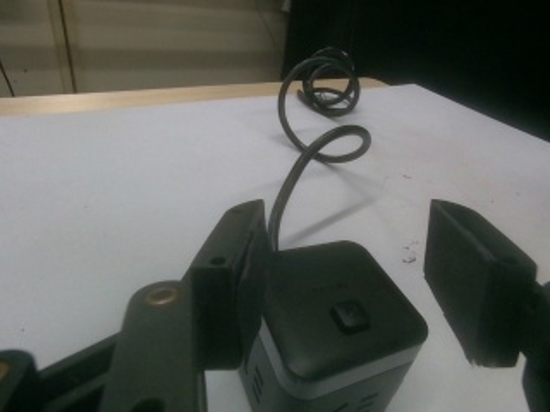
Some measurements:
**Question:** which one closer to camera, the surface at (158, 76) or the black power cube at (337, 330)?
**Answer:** the black power cube at (337, 330)

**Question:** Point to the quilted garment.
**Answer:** no quilted garment in view

